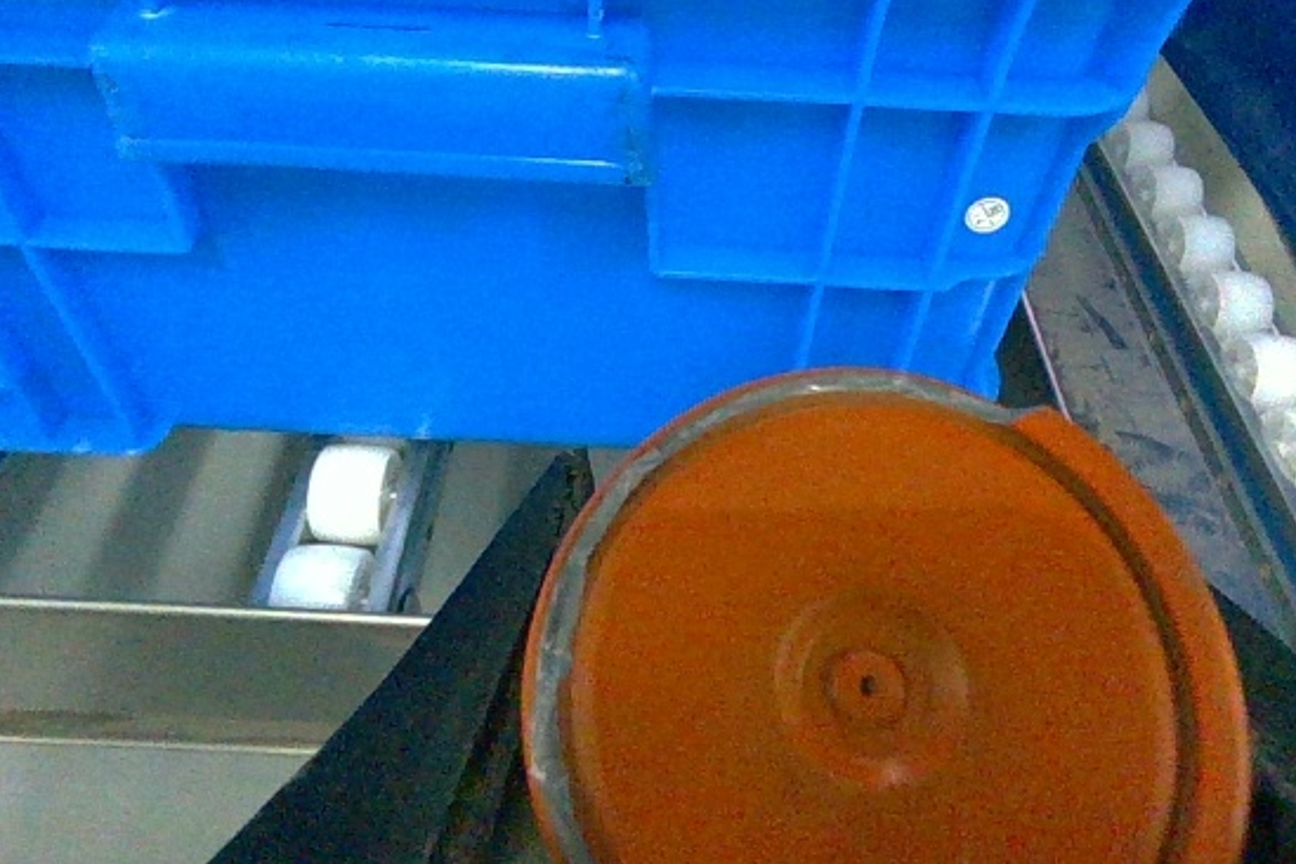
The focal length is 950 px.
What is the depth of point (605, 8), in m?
0.171
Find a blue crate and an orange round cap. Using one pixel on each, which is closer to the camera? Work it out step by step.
Blue crate: at (579, 81), depth ≈ 16.8 cm
Orange round cap: at (867, 617), depth ≈ 6.4 cm
Comparison: 6.4 < 16.8
Closer to the camera: orange round cap
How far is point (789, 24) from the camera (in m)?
0.174
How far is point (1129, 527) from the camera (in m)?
0.065
